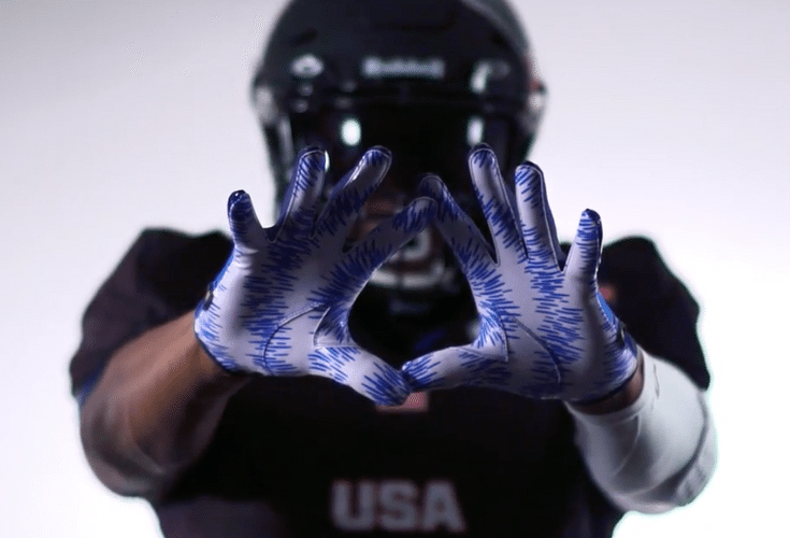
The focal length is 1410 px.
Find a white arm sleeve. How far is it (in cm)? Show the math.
Position in the image: (652, 442)
Edges: (614, 500), (691, 382)
Size in pixels = √((691 − 614)² + (500 − 382)²) = 141 px
Real size ≈ 11.5 cm
Distance from the camera = focal length × real size ÷ size in pixels = 1410 × 11.5 ÷ 141 = 115.0 cm
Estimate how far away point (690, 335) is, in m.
1.274
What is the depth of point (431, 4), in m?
1.296
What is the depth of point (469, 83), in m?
1.249
